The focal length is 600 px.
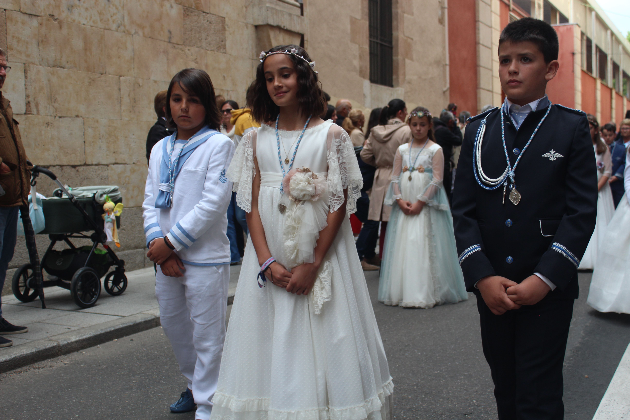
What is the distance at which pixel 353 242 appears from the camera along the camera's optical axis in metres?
2.82

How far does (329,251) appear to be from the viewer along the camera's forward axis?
2771mm

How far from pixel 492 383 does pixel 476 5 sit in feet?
57.9

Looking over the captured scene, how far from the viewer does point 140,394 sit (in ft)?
12.7

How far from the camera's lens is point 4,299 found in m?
6.30

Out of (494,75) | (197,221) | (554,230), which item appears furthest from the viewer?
(494,75)

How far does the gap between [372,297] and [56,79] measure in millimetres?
4549

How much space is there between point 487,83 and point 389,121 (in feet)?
43.1

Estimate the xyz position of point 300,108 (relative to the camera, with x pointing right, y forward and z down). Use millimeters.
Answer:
(-70, 2828, -480)

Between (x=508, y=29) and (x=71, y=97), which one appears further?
(x=71, y=97)

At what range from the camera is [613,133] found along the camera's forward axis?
13234 millimetres

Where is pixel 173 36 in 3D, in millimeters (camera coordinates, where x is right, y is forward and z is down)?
(-2058, 8648, -2517)

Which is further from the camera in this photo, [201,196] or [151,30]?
[151,30]

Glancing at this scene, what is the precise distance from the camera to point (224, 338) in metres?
3.36

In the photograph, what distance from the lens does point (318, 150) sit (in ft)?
9.00

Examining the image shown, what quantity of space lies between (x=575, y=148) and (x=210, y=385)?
7.12 feet

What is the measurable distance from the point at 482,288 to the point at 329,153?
92 centimetres

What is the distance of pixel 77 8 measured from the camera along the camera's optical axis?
24.1ft

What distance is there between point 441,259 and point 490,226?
4031 mm

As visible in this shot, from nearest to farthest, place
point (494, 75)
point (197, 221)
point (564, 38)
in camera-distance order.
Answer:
point (197, 221), point (494, 75), point (564, 38)

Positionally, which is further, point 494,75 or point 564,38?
point 564,38

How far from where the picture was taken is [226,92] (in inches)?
377

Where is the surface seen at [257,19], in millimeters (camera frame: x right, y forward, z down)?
(-966, 9930, -3186)
